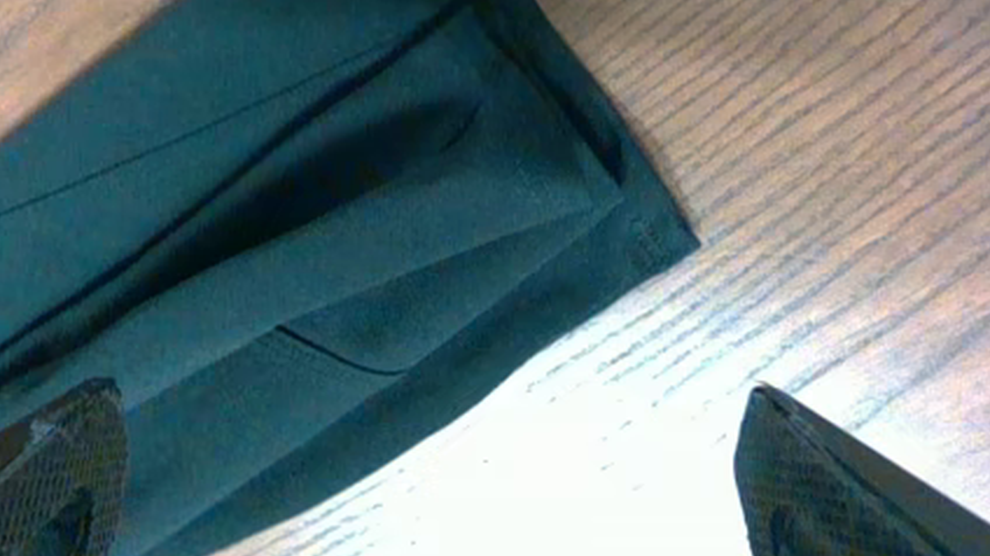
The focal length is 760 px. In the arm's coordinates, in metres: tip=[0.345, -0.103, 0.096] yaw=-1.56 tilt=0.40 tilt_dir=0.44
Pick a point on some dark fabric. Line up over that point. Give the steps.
Dark fabric: pixel (332, 197)
Going straight down, the gripper lands at: (504, 274)
Error right in the image ≈ -0.047 m
Error up in the image ≈ 0.019 m
Image right, in the arm's axes = (cos(yaw), sin(yaw)) = (cos(-1.56), sin(-1.56)) = (0.011, -1.000)
Image up, in the arm's axes = (-sin(yaw), cos(yaw)) = (1.000, 0.011)
Move = error right × image right + error up × image up = -0.047 × (0.011, -1.000) + 0.019 × (1.000, 0.011) = (0.018, 0.047) m
Target = tip + move = (0.345, -0.103) + (0.018, 0.047) = (0.363, -0.056) m
Length of the move = √(0.018² + 0.047²) = 0.050 m
Lined up before the move (within 0.02 m)? 0.050 ≥ 0.02, so no
